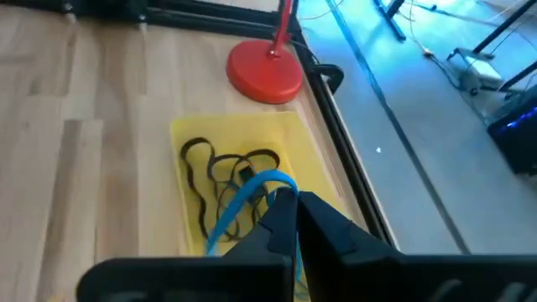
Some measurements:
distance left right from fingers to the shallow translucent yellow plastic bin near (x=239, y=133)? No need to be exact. Estimate: 6cm left.
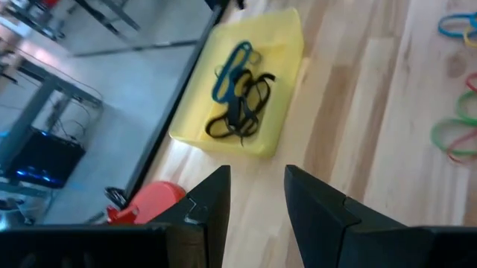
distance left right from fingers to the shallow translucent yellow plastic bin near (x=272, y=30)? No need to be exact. Estimate: 5cm right.
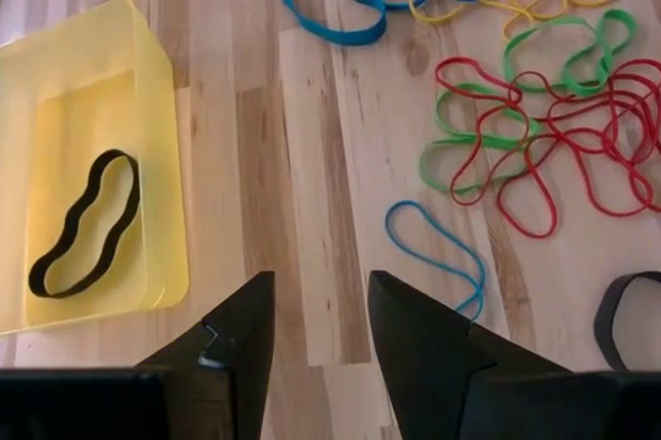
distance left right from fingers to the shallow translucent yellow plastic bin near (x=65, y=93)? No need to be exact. Estimate: 24cm left.
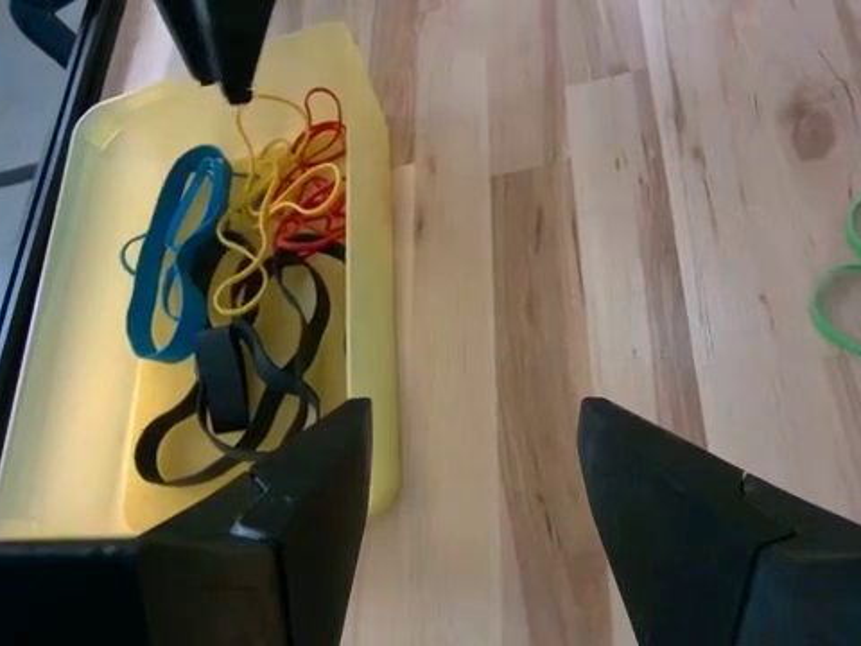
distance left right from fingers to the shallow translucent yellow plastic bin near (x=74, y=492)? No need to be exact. Estimate: 20cm left.
